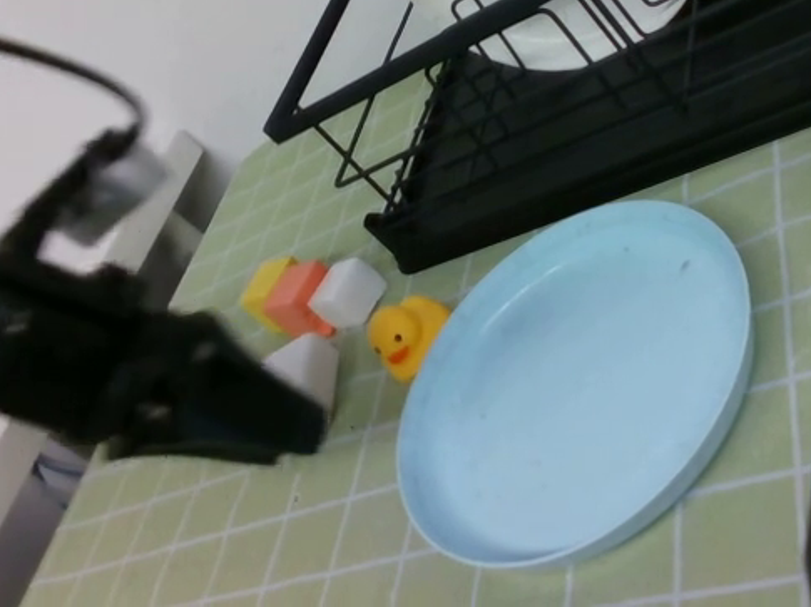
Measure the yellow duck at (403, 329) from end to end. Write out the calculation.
Actual size ~ 4.2 cm
Endpoints: (385, 361), (422, 296)
Size in the image = sqrt((422 - 385)**2 + (361 - 296)**2) = 75 px
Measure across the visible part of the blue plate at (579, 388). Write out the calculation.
Actual size ~ 18.8 cm
Endpoints: (428, 540), (728, 241)
Size in the image = sqrt((728 - 428)**2 + (540 - 241)**2) = 424 px
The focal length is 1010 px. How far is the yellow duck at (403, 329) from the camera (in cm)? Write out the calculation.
Distance from the camera = focal length * actual size / size in the image = 1010 * 4.2 / 75 = 56.6 cm
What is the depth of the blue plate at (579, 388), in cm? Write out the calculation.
Distance from the camera = focal length * actual size / size in the image = 1010 * 18.8 / 424 = 44.8 cm
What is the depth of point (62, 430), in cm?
37.8
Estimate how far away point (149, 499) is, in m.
0.639
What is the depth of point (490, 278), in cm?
54.1
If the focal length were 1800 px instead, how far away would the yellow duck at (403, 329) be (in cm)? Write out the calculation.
Distance from the camera = focal length * actual size / size in the image = 1800 * 4.2 / 75 = 100.8 cm
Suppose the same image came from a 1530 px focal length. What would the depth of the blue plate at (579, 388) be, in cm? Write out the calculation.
Distance from the camera = focal length * actual size / size in the image = 1530 * 18.8 / 424 = 67.8 cm
